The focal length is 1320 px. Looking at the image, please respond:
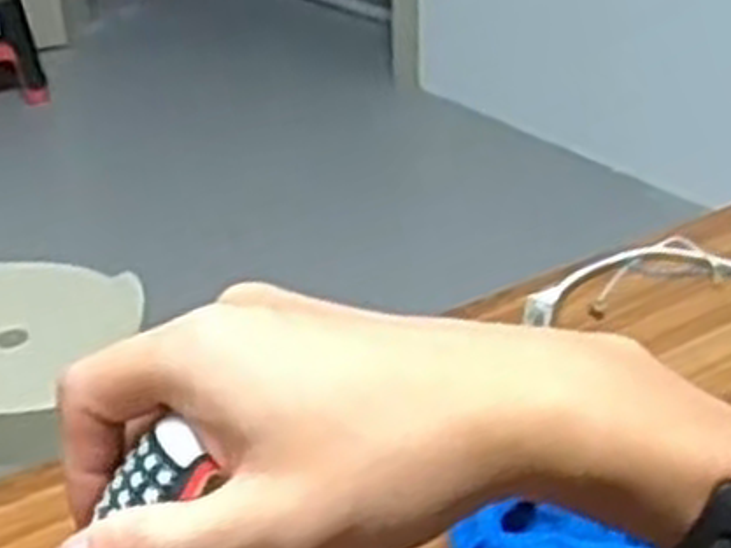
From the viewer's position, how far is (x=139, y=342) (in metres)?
0.348

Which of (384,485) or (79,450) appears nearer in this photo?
(384,485)

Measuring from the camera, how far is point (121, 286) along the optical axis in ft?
4.664

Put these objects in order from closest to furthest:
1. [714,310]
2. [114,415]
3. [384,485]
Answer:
1. [384,485]
2. [114,415]
3. [714,310]

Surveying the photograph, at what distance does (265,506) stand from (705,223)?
724 millimetres

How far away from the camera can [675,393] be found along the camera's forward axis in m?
0.334

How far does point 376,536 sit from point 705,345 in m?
0.575

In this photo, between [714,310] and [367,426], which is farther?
[714,310]

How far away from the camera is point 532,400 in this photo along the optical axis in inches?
12.84

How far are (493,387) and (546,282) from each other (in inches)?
22.69

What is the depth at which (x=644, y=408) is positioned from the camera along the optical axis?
0.326 m

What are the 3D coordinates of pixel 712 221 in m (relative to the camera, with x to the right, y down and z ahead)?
(0.262, -0.040, 0.982)

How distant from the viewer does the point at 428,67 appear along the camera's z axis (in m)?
2.904

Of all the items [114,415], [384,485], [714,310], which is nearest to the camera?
[384,485]

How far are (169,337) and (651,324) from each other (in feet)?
1.903

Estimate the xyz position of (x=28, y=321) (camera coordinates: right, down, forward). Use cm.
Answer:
(-34.2, 4.8, 138.2)

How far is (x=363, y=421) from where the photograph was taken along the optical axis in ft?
1.070

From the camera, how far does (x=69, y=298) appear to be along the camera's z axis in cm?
140.2

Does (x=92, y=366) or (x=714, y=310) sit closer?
(x=92, y=366)

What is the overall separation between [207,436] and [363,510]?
0.150ft

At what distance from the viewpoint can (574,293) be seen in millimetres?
879

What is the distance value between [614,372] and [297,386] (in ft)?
0.266

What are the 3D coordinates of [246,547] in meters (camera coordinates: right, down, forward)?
(-0.029, 0.066, 0.327)
